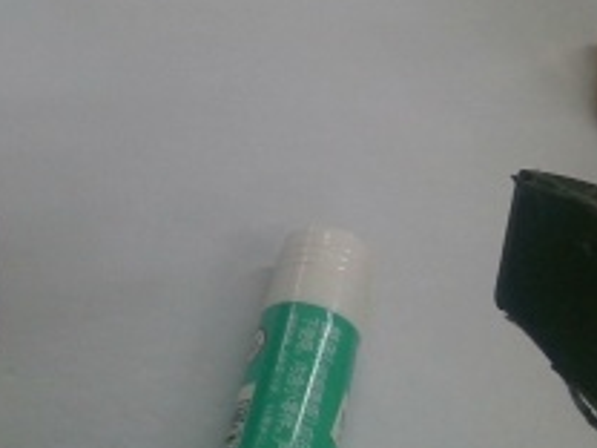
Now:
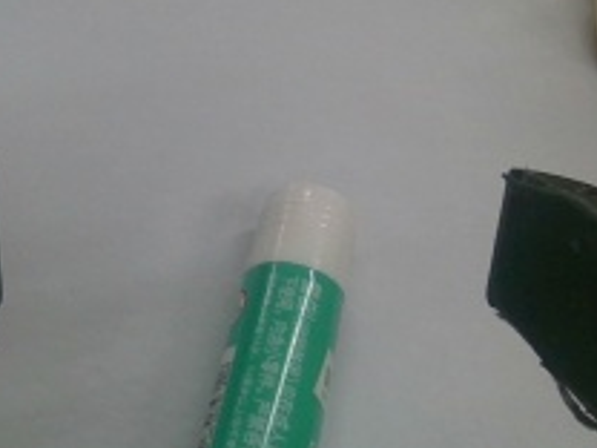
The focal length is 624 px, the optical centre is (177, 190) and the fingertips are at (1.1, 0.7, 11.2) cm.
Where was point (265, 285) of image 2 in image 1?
[284, 325]
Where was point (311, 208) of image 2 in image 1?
[331, 251]
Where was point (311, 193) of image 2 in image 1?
[331, 236]
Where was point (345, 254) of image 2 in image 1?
[362, 296]
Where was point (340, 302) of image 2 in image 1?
[356, 345]
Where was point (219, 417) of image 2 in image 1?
out of view
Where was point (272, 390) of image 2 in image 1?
[290, 430]
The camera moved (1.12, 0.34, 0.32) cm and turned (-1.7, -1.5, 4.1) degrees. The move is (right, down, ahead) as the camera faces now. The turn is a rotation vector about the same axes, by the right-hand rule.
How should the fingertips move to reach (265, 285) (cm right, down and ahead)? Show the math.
In image 1: (284, 325)
Lens distortion: small
Corrected for the turn = (284, 325) rotated by (1.7, 1.5, -4.1) degrees = (309, 298)
Shift in x = 309 - 265 = 44 px
Pixels from centre = 309 - 177 = 132 px
Depth = (focal length * move right - pixels from centre * move ahead) / shift = (624 * 1.12 - 132 * 0.32) / 44 = (698.88 - 42.24) / 44 = 656.64 / 44 = 14.9 cm
Right of the camera = (x - centre x) * depth / focal length = (265 - 177) * 14.9 / 624 = 2.1 cm
Down from the camera = (y - centre y) * depth / focal length = (285 - 190) * 14.9 / 624 = 2.3 cm
Offset = (right, down, depth) - fingertips = (2.1, 2.3, 14.9) - (1.1, 0.7, 11.2) = (1.0, 1.6, 3.7) cm
Between the fingers? no
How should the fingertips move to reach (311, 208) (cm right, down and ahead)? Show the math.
In image 1: (331, 251)
Lens distortion: small
Corrected for the turn = (331, 251) rotated by (1.7, 1.5, -4.1) degrees = (351, 221)
Shift in x = 351 - 311 = 40 px
Pixels from centre = 351 - 177 = 174 px
Depth = (focal length * move right - pixels from centre * move ahead) / shift = (624 * 1.12 - 174 * 0.32) / 40 = (698.88 - 55.68) / 40 = 643.2 / 40 = 16.1 cm
Right of the camera = (x - centre x) * depth / focal length = (311 - 177) * 16.1 / 624 = 3.5 cm
Down from the camera = (y - centre y) * depth / focal length = (208 - 190) * 16.1 / 624 = 0.5 cm
Offset = (right, down, depth) - fingertips = (3.5, 0.5, 16.1) - (1.1, 0.7, 11.2) = (2.4, -0.2, 4.9) cm
Between the fingers? no
